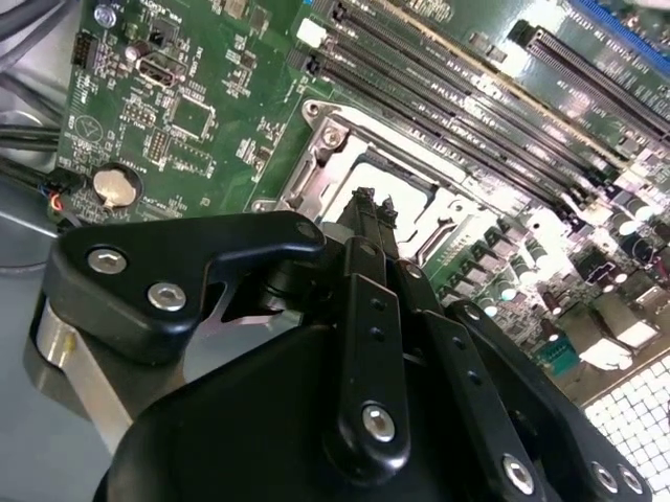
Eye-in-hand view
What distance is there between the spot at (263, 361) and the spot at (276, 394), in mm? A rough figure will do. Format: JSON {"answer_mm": 7}
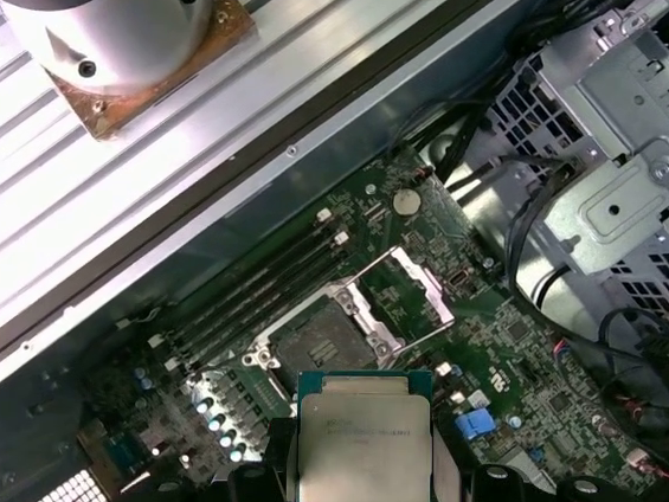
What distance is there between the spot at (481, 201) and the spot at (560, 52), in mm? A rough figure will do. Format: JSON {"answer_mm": 120}
